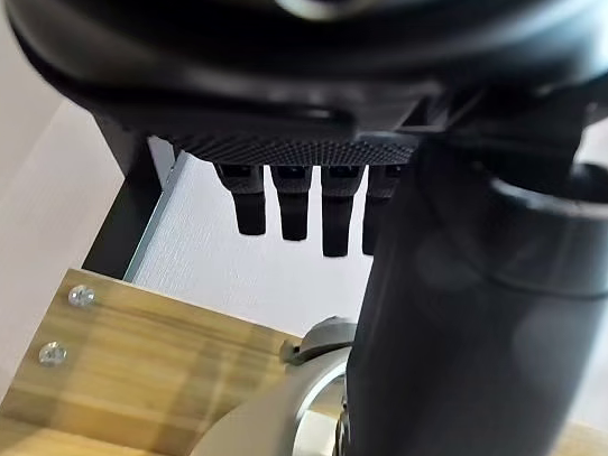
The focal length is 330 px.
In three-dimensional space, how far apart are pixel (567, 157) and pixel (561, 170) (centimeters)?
0.4 cm
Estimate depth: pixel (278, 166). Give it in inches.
3.9 in
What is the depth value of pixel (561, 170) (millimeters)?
46 mm
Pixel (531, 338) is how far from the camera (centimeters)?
4.1 cm
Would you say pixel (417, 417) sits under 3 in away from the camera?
yes
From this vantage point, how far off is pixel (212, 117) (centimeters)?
5.6 cm
